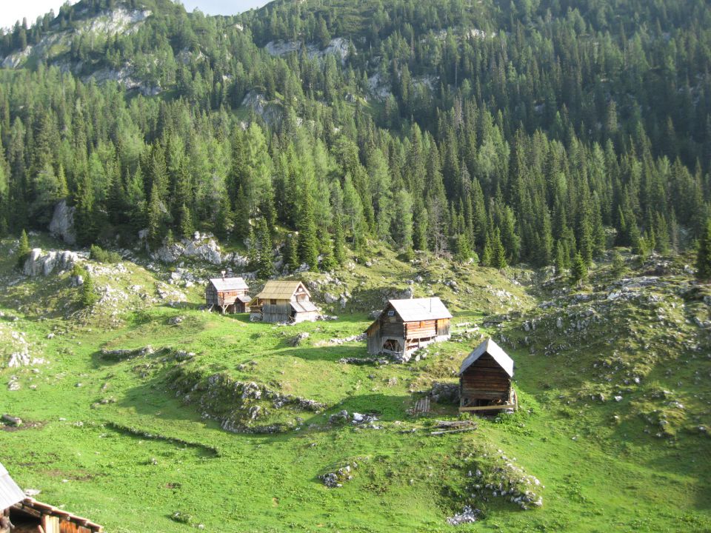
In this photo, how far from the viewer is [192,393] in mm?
46062

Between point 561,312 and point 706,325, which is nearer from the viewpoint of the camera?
point 706,325

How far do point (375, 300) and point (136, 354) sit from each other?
35.4m

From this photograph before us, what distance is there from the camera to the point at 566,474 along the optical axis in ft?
103

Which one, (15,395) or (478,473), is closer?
(478,473)

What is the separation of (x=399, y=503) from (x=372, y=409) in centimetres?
1246

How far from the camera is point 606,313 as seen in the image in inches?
2021

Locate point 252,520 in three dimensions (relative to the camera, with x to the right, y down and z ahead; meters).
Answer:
(-5.23, 12.93, 26.03)

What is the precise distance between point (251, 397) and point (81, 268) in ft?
151

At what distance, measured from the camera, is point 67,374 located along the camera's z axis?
54.1 m

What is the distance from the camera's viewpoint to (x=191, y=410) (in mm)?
43938

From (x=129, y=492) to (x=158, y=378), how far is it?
76.5 feet

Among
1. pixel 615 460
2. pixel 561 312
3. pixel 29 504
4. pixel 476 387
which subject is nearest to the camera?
pixel 29 504

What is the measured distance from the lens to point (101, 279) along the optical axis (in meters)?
73.9

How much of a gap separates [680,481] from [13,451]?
4312 centimetres

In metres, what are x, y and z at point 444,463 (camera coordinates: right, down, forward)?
(5.54, 12.20, 31.69)

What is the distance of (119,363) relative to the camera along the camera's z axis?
187ft

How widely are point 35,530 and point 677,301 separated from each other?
54526 mm

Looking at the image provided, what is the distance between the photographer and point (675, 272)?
70.8m

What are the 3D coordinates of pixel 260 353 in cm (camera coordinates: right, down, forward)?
(-988, 904, 5303)

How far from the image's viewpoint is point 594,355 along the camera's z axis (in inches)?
1806

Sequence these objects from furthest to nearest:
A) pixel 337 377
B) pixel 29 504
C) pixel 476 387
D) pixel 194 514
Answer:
1. pixel 337 377
2. pixel 476 387
3. pixel 194 514
4. pixel 29 504

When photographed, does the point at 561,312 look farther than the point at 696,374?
Yes
